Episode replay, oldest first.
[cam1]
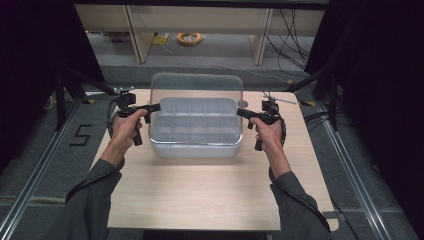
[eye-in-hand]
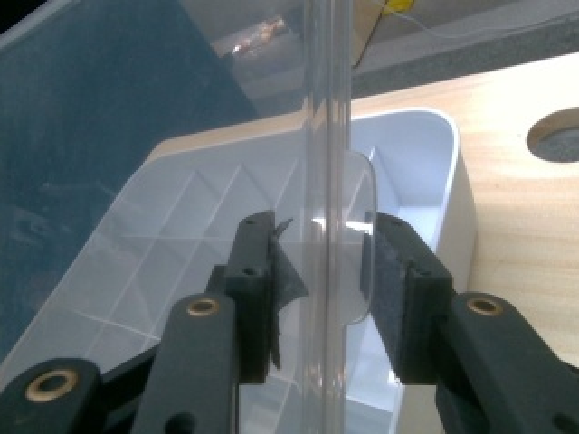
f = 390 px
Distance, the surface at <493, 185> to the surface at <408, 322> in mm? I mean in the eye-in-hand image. 225mm
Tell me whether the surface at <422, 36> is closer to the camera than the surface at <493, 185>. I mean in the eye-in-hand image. No
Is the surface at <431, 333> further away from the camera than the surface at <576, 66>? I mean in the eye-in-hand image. No
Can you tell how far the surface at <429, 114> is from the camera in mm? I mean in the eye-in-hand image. 216mm
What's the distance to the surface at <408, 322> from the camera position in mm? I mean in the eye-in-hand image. 74mm
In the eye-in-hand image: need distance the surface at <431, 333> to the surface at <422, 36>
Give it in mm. 1728mm
